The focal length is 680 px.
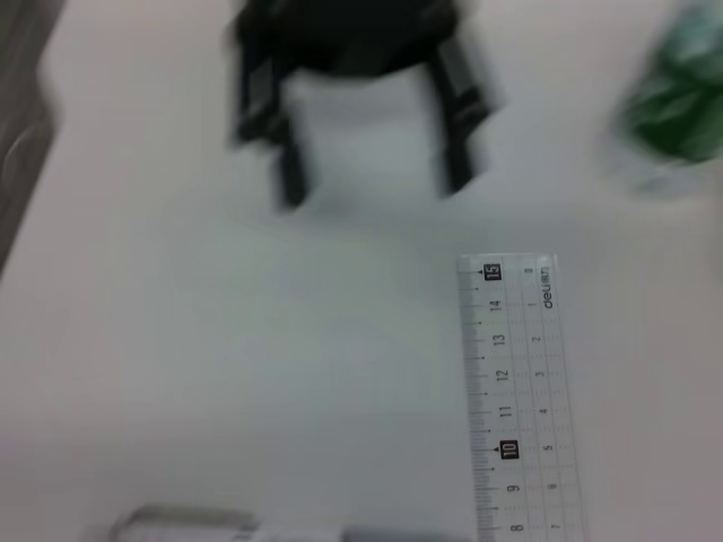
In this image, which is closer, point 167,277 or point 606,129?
point 167,277

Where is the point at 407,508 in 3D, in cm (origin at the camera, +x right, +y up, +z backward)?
(1.5, -9.5, -27.5)

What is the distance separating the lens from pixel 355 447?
287 mm

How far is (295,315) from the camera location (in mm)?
319

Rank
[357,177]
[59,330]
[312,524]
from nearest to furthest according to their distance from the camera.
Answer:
[312,524], [59,330], [357,177]

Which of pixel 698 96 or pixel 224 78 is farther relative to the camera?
pixel 224 78

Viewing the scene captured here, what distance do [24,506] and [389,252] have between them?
191mm

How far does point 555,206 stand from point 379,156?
9.9 cm

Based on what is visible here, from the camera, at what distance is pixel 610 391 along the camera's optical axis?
313 mm

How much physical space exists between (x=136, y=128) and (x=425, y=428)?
0.727ft

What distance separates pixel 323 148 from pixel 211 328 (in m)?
0.123

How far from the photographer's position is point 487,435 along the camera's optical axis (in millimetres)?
296

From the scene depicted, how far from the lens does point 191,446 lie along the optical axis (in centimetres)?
28.1

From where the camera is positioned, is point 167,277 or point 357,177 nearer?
point 167,277

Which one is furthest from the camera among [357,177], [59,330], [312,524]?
[357,177]

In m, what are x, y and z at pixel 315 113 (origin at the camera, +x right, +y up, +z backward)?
(-0.030, 0.091, -0.389)

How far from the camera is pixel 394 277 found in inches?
13.20

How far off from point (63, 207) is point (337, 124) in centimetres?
14.9

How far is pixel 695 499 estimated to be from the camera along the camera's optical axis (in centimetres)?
28.9

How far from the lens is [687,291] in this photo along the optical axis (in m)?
0.347

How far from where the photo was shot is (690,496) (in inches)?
11.40

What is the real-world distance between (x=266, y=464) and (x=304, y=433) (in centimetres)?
2.0

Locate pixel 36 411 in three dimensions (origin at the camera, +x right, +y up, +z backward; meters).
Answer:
(-0.136, -0.057, -0.283)
